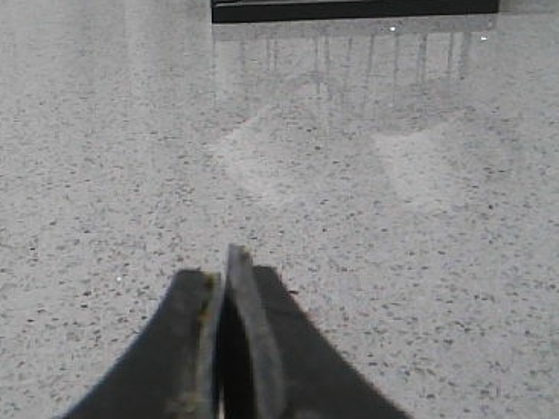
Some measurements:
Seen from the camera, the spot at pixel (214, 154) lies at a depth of 0.366 m.
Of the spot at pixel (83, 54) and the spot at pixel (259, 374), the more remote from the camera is the spot at pixel (83, 54).
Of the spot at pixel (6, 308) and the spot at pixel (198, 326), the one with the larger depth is the spot at pixel (6, 308).
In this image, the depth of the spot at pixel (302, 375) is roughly 0.085 m.
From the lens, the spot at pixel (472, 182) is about 0.341 m away.
